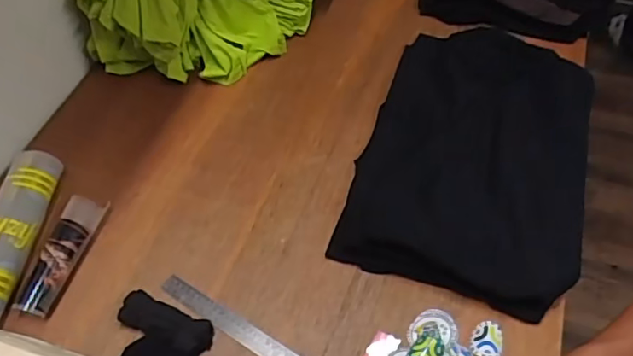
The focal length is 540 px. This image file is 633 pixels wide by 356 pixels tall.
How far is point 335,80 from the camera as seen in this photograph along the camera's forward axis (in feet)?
3.39

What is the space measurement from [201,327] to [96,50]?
0.58 meters

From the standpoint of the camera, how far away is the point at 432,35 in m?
1.07

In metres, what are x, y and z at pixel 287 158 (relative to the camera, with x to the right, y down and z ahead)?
(-0.046, -0.032, 0.914)

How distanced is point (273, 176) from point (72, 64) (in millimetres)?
453

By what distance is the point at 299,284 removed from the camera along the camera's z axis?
781 millimetres

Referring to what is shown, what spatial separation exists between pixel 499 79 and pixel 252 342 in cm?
62.7

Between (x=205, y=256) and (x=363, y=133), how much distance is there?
346 mm

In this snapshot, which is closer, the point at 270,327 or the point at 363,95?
the point at 270,327

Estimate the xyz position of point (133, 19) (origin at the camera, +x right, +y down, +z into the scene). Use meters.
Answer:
(-0.299, -0.261, 0.941)

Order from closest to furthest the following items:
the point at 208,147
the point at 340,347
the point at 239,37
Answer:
the point at 340,347 < the point at 208,147 < the point at 239,37

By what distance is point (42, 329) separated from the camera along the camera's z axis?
30.38 inches

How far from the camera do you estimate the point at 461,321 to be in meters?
0.74

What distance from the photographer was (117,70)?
105.7cm

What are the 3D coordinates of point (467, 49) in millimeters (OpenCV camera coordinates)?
(291, -245, 1022)

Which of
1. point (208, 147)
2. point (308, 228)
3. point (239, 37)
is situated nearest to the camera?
point (308, 228)

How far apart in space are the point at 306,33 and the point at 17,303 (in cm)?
66.7

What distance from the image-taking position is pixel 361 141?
0.95 metres

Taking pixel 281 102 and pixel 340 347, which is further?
pixel 281 102

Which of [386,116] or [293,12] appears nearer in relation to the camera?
[386,116]

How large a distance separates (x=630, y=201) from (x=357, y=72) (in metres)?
1.26

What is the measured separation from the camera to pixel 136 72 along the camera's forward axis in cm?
105.3

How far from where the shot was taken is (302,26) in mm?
1077
